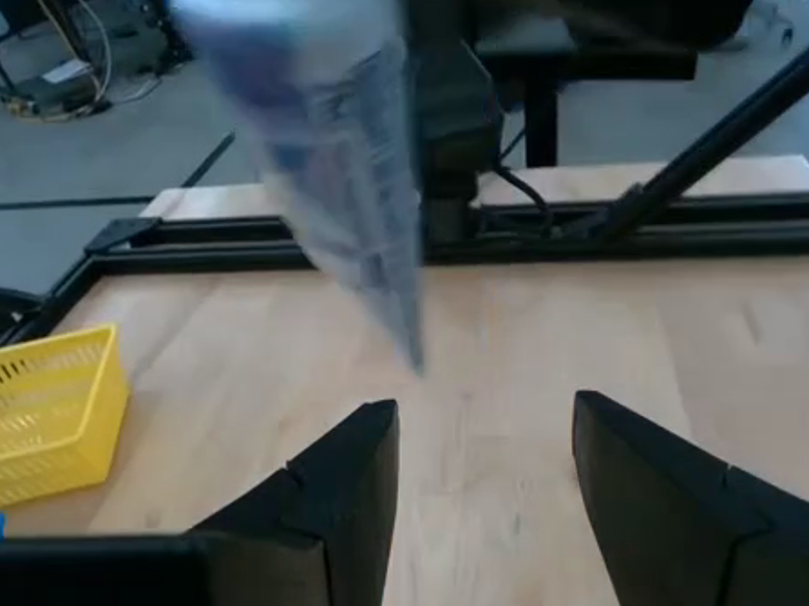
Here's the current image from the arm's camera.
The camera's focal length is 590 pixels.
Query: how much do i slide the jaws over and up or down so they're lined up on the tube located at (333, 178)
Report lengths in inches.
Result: Left by 0.8 inches / up by 1.8 inches
